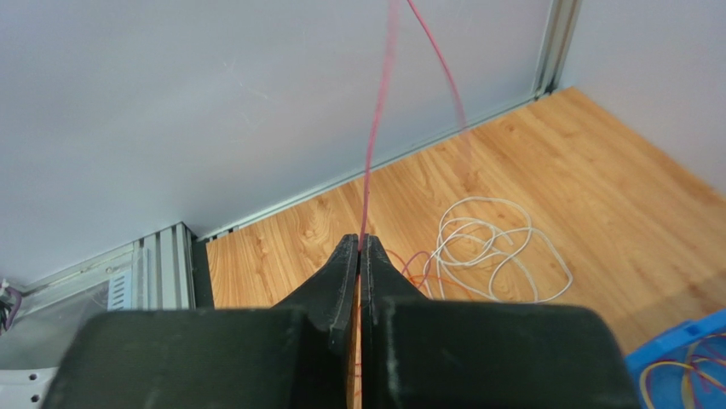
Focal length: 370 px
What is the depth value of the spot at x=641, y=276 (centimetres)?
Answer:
44.8 centimetres
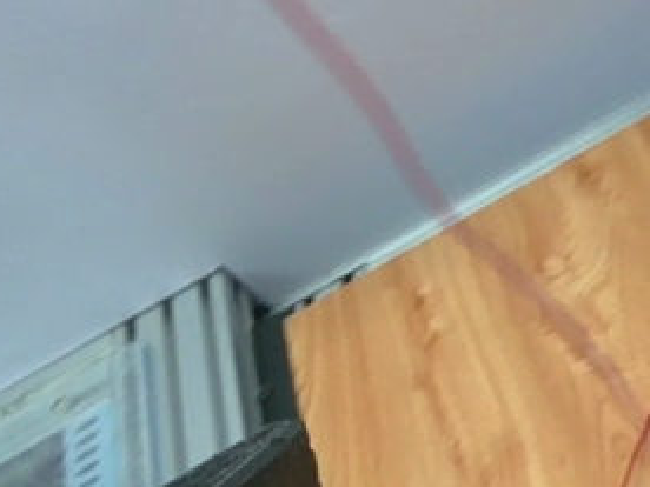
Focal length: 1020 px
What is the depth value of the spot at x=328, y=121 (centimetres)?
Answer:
62.4 centimetres
